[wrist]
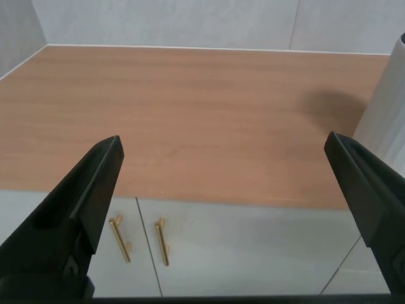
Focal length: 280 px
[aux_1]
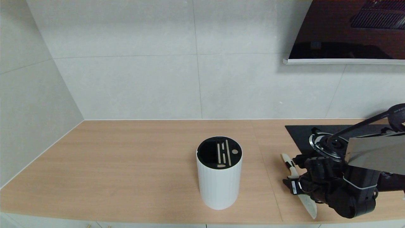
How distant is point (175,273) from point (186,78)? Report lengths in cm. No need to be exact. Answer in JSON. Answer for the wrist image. {"result_cm": 50}
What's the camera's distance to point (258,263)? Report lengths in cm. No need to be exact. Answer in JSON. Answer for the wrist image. {"result_cm": 60}
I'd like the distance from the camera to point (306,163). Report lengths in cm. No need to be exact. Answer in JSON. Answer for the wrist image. {"result_cm": 47}
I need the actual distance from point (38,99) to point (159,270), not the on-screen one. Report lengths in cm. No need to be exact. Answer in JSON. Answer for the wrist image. {"result_cm": 50}
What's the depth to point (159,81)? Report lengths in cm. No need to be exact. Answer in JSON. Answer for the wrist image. {"result_cm": 71}
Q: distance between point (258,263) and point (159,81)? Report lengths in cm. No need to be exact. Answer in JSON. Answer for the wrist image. {"result_cm": 50}
